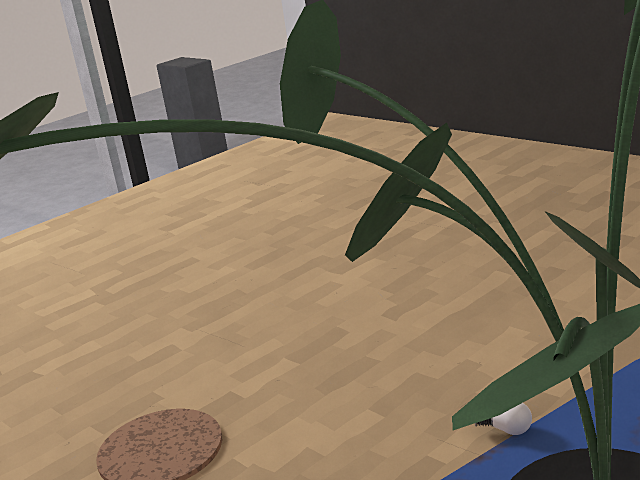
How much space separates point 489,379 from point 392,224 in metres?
0.282

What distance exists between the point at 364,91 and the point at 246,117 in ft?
13.572

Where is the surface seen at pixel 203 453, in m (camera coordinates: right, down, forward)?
(-0.080, 0.146, 0.616)

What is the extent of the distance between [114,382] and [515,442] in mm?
327

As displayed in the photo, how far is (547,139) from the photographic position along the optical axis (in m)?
1.119

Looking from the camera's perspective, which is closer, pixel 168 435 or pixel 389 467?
pixel 389 467

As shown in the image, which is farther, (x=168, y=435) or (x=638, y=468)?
(x=168, y=435)

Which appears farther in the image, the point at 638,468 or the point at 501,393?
the point at 638,468

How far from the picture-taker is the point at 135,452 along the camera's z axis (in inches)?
24.76

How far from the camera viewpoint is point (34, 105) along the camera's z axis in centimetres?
27.0

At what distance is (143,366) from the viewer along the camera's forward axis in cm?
74.7

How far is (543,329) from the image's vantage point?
71.1cm

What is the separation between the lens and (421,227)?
0.933m

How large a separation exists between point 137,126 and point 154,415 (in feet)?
1.432

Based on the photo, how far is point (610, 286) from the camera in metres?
0.353

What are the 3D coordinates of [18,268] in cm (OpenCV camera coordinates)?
(-33.0, 3.1, 98.7)

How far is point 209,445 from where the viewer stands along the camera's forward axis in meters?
0.624
